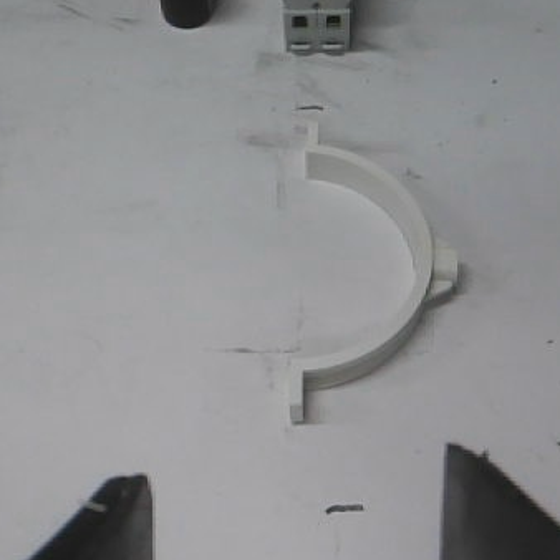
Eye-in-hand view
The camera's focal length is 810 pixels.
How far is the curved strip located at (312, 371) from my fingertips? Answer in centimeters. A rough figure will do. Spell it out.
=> twenty-three centimetres
